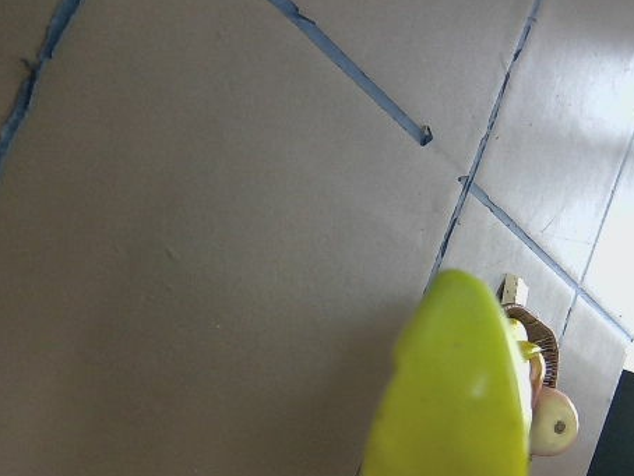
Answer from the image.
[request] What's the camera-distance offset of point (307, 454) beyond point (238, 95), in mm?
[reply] Close to 128 millimetres.
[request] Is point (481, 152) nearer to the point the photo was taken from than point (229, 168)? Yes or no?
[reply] no
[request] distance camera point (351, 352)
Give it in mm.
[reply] It's roughly 531 millimetres from the lens.
